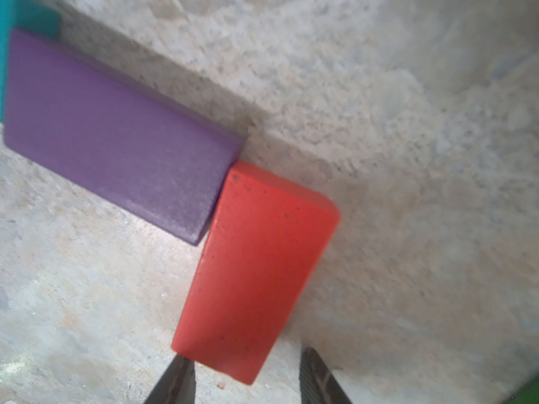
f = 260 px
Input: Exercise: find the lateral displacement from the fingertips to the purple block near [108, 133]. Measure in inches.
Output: 1.4 inches left.
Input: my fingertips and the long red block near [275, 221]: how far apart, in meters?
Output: 0.056 meters.
